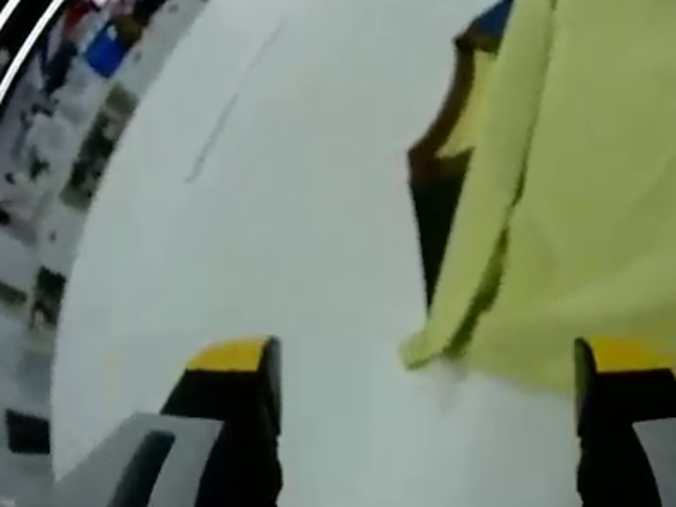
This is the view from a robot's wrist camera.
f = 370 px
The camera is separated from the spot at 199,288 by 37.8 cm.
The camera is separated from the white counter @ 288,164 by 34.5 cm.
The camera is separated from the spot at 459,307 by 20.0 cm.
The camera is separated from the spot at 402,230 by 24.6 cm.
The camera is separated from the spot at 461,40 by 25.7 cm.
